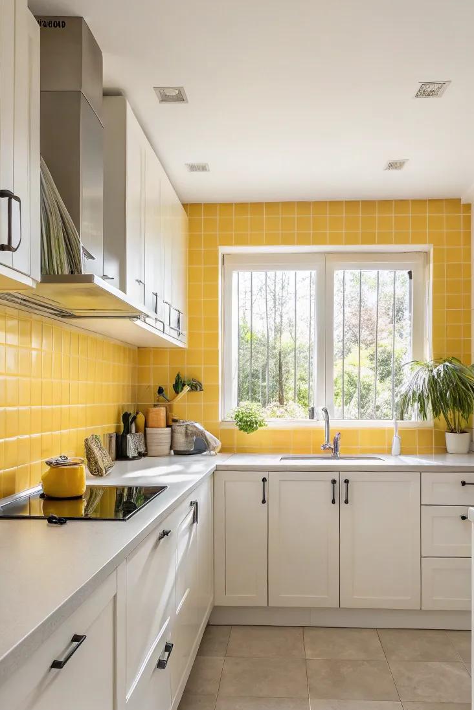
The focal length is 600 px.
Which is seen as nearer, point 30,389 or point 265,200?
point 30,389

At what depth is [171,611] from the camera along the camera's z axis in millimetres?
2012

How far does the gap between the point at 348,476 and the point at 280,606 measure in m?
0.80

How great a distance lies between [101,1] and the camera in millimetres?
1946

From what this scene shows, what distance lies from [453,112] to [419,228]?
125 cm

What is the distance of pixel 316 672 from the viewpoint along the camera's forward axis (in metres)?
2.65

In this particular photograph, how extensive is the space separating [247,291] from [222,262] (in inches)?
10.2

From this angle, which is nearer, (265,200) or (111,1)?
(111,1)

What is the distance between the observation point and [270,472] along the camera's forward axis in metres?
3.25

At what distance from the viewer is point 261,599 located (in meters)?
3.21

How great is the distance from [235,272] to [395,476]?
1.75m

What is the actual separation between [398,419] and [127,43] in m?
2.71

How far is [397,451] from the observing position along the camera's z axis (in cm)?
369

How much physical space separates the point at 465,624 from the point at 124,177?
285 cm

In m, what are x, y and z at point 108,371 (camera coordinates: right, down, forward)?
(-0.69, 0.09, 3.24)

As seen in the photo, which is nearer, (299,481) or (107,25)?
(107,25)

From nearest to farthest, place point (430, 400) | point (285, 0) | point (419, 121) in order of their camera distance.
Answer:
point (285, 0), point (419, 121), point (430, 400)

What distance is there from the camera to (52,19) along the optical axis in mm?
2018

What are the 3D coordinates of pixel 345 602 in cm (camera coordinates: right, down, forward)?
(59, 135, 318)

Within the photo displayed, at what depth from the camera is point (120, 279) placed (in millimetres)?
2335

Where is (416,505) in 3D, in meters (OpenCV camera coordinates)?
(0.97, 0.81, 3.19)

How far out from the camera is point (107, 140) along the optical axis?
2.42 meters

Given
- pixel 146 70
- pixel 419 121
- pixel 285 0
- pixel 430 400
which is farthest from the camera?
pixel 430 400
